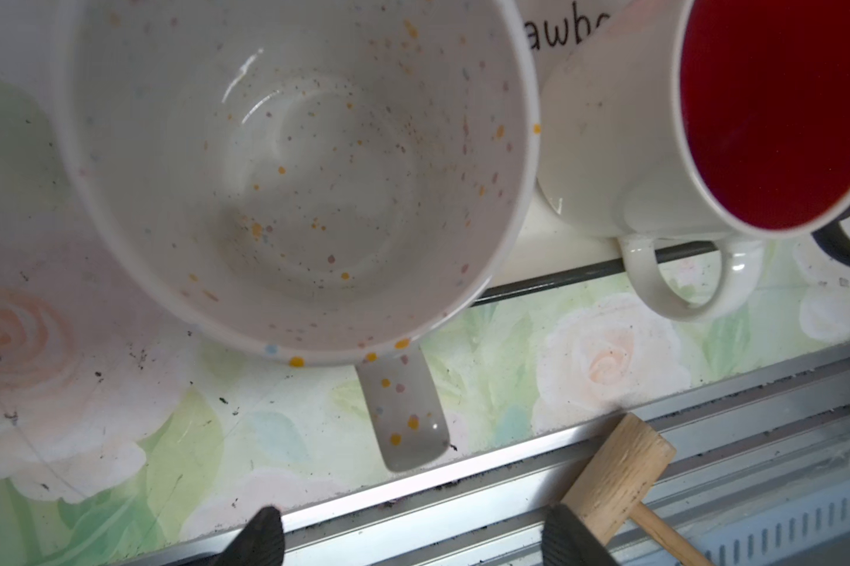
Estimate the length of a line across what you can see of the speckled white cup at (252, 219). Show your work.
Real size ≈ 8.1 cm
Endpoints: (91, 219), (520, 219)
Apparent size = 520 − 91 = 429 px
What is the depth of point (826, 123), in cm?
13.4
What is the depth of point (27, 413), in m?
0.16
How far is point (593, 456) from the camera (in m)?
0.22
